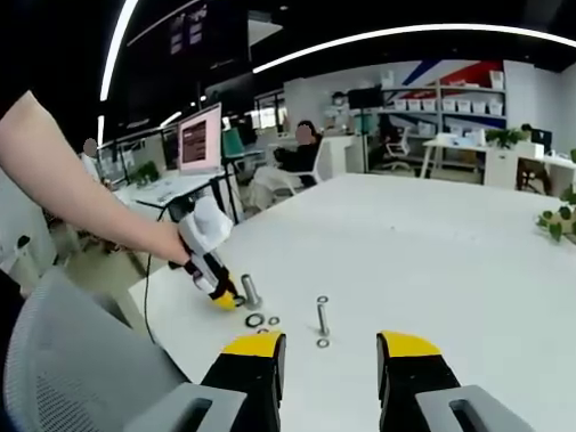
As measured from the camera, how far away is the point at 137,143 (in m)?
4.433

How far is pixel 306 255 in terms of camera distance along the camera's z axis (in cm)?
56.5

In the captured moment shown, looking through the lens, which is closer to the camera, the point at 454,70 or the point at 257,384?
the point at 257,384

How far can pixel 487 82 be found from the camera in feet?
9.836

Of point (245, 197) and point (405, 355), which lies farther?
point (245, 197)

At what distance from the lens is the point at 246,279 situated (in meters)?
0.404

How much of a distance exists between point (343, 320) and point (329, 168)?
3.452 m

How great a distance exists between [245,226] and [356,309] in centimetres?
52.7

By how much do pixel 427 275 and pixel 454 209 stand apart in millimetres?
410

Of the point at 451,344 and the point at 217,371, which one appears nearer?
the point at 217,371

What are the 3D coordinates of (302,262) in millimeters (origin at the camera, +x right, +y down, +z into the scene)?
(33, 106, 539)

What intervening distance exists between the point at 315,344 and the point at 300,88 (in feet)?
21.602

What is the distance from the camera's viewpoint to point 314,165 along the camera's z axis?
8.067ft

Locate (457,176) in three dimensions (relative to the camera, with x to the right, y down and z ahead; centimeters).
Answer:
(284.0, -72.7, 331.8)

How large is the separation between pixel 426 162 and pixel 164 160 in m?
5.034

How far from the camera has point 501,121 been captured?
2.995 meters

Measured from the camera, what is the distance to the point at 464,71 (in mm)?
3295

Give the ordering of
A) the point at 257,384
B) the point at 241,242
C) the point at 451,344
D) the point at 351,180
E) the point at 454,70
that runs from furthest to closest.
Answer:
the point at 454,70, the point at 351,180, the point at 241,242, the point at 451,344, the point at 257,384

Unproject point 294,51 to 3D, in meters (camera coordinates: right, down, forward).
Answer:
(0.010, -3.331, 4.076)

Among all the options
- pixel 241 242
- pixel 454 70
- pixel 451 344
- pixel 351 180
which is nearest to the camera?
pixel 451 344

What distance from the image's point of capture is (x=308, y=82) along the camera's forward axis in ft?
18.470

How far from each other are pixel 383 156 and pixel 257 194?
2.787 m

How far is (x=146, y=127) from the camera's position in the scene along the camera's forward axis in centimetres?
443.5
